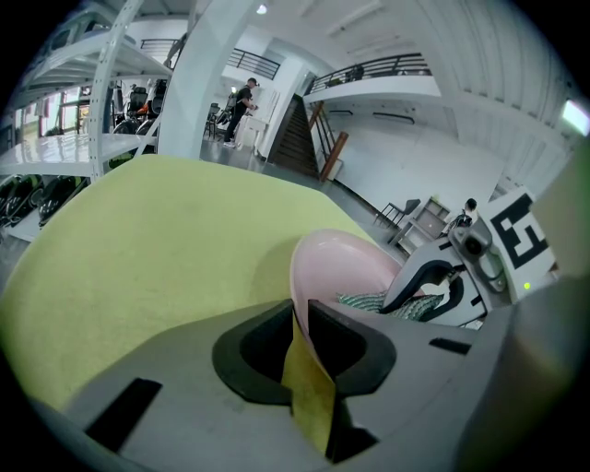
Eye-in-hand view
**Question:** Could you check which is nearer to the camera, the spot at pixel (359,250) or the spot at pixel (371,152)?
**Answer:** spot at pixel (359,250)

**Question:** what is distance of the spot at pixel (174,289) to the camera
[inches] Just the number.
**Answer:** 3.6

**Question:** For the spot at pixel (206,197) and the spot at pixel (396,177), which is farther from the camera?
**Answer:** spot at pixel (396,177)

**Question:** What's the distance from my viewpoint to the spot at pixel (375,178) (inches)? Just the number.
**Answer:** 128.5

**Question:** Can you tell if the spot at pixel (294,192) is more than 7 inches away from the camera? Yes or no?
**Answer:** yes

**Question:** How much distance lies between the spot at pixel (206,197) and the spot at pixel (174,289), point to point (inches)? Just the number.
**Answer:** 6.6

